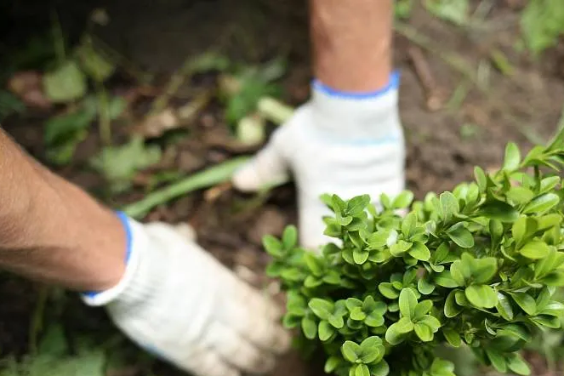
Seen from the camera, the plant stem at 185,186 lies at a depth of 804 mm.
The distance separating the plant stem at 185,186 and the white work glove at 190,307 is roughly 156 mm.
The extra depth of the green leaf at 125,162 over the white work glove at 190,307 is 125 mm.
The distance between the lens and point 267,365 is 759 mm.
